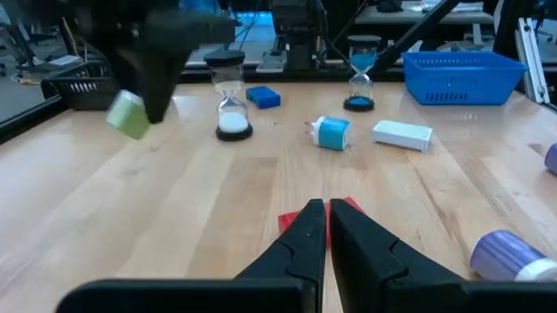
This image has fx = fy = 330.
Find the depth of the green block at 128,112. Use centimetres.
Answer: 29.3 cm.
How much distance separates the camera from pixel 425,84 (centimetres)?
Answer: 45.1 cm.
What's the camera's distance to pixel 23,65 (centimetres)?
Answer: 359.4 cm.
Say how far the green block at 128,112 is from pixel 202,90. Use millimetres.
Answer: 291 mm.
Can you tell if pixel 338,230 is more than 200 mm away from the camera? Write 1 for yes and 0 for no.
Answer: 0
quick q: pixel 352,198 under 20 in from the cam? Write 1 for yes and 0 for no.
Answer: 1
